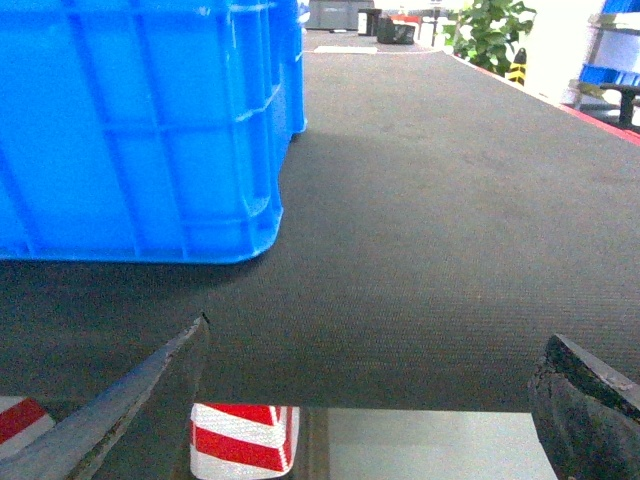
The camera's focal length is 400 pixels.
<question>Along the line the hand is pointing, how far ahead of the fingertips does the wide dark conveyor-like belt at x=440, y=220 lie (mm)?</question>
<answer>203 mm along the approach axis.</answer>
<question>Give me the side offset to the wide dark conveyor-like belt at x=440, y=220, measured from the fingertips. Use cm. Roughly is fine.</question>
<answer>Around 7 cm to the right.</answer>
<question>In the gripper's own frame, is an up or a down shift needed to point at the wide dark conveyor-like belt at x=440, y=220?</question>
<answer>The gripper should go down.</answer>
